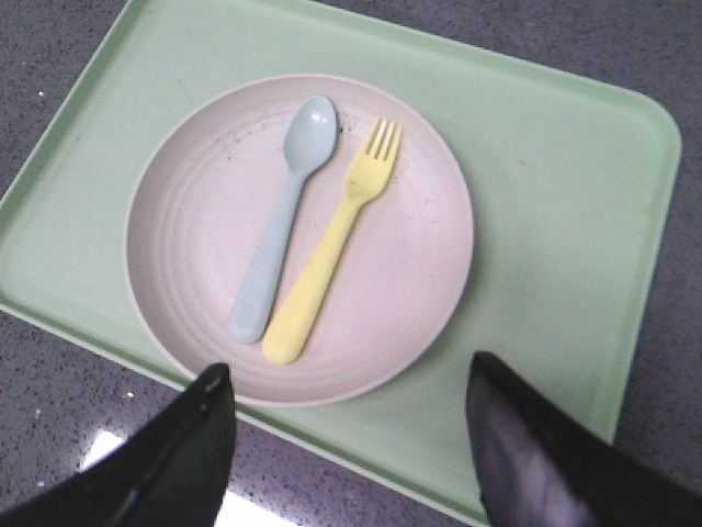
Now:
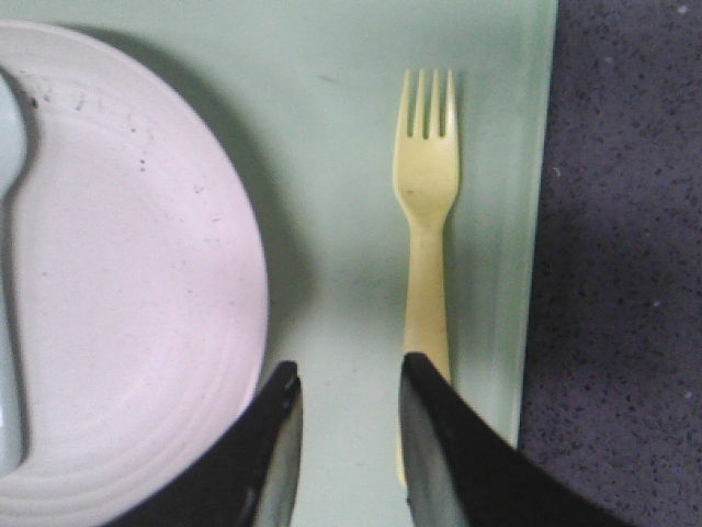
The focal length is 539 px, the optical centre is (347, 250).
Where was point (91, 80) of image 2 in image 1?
[384, 127]
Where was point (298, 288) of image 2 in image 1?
[473, 283]
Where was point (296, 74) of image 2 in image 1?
[503, 155]
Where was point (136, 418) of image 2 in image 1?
[347, 334]
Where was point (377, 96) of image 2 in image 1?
[552, 180]
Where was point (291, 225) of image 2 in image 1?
[477, 243]
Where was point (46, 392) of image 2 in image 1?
[294, 301]
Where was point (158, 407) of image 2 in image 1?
[364, 331]
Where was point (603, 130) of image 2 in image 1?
[700, 238]
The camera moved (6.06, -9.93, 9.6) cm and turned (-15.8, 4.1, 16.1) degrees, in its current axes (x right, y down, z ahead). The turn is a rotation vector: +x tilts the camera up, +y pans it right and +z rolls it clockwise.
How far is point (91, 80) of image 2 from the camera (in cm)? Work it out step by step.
Match in image 1: (384, 127)
Lens distortion: small
Corrected for the turn = (384, 127) rotated by (15.8, -4.1, -16.1) degrees = (286, -43)
Disparity in x = 286 − 91 = 195 px
Pixels from centre = 286 − 347 = -61 px
Depth = (focal length × move right − pixels from centre × move ahead) / disparity = (539 × 6.06 − (-61) × 9.6) / 195 = (3266.34 − (-585.6)) / 195 = 3851.94 / 195 = 19.8 cm
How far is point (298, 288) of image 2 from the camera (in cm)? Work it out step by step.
Match in image 1: (473, 283)
Lens distortion: small
Corrected for the turn = (473, 283) rotated by (15.8, -4.1, -16.1) degrees = (419, 103)
Disparity in y = 103 − 288 = -185 px
Pixels from centre = 103 − 250 = -147 px
Depth = (focal length × move down − pixels from centre × move ahead) / disparity = (539 × (-9.93) − (-147) × 9.6) / (-185) = (-5352.27 − (-1411.2)) / (-185) = -3941.07 / (-185) = 21.3 cm
